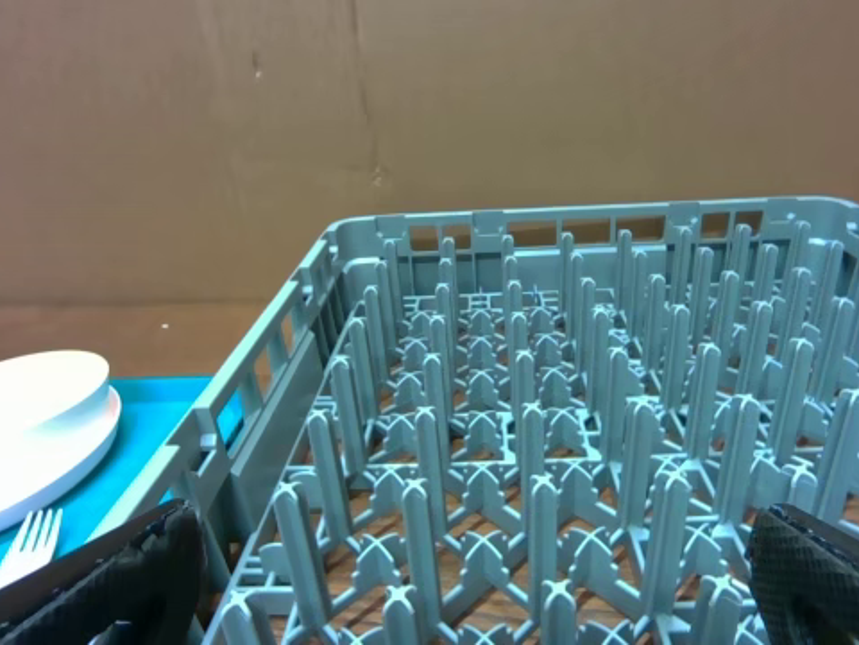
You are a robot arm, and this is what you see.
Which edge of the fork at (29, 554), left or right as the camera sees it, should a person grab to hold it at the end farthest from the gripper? Left
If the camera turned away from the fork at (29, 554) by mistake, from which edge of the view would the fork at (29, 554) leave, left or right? Left
